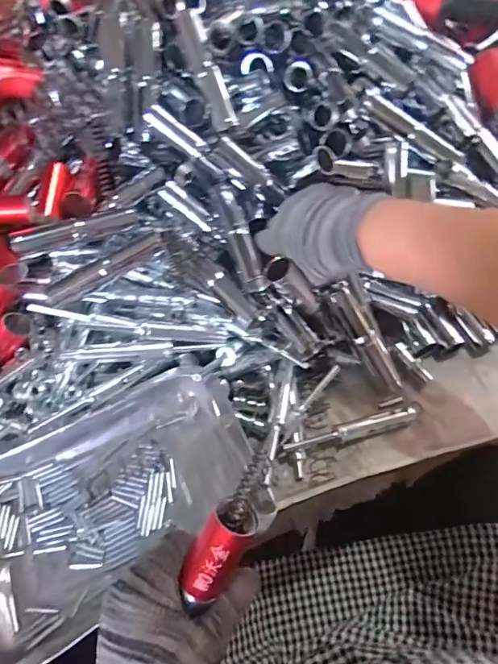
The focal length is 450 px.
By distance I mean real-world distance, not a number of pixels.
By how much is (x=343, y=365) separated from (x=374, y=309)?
70 mm

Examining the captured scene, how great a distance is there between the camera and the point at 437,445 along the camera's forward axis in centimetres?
45.8

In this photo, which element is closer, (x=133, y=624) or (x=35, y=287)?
(x=133, y=624)

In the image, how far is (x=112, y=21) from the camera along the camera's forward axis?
0.493 m

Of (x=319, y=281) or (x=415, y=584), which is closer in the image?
(x=319, y=281)

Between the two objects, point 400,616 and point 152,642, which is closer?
point 152,642

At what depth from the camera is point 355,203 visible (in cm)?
37.3

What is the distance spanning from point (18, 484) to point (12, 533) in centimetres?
4.3

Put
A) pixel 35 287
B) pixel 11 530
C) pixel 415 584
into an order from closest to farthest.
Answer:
pixel 11 530 → pixel 35 287 → pixel 415 584

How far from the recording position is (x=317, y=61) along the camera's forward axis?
1.752 feet

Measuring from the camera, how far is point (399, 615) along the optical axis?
1.684 feet

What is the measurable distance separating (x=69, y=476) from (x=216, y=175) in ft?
1.132

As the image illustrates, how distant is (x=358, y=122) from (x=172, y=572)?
1.569ft

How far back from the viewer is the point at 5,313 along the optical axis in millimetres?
451

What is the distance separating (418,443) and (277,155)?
34.6cm

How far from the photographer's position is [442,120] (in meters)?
0.532

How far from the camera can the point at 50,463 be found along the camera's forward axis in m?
0.439

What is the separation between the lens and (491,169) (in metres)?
0.533

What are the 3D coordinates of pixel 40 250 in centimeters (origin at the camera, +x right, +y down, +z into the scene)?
(-21.8, -8.5, 47.2)

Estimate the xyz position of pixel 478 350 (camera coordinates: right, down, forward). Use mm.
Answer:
(259, 20, 510)

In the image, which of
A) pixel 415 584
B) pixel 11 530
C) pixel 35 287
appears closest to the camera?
pixel 11 530

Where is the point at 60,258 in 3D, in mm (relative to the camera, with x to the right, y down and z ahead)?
(-202, -79, 485)

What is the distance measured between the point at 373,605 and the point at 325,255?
0.437m
